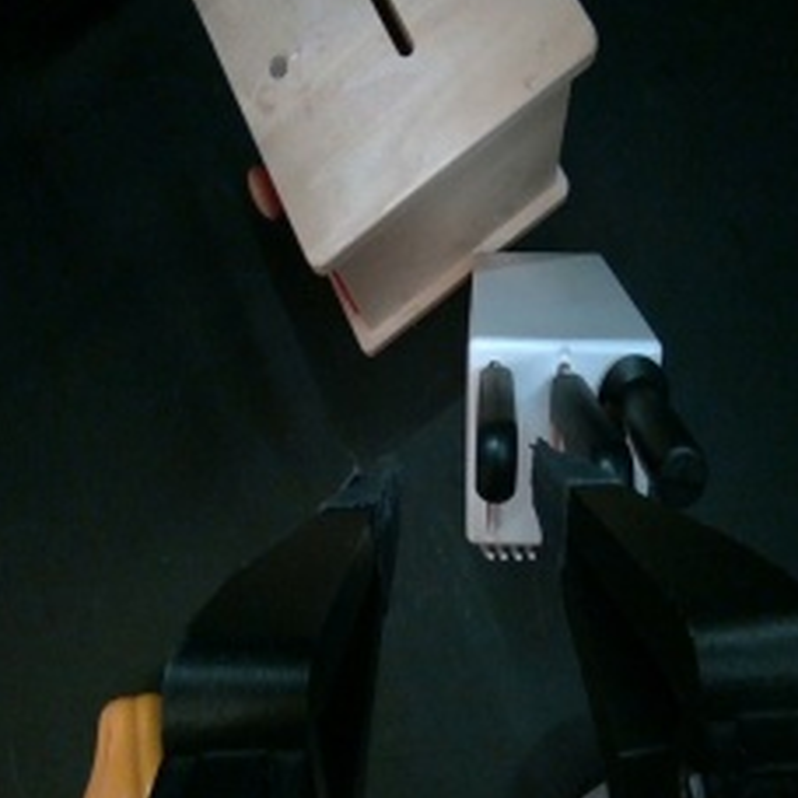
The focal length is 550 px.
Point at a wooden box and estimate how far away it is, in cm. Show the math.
Position in the image: (407, 120)
Edge pixels: (268, 163), (590, 23)
Apparent size = √((590 − 268)² + (163 − 23)²) = 351 px
Actual size ≈ 15.0 cm
Distance = focal length × actual size / apparent size = 550 × 15.0 / 351 = 23.5 cm
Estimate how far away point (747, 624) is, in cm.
7.3
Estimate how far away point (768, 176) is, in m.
0.341
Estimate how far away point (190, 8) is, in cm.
39.1
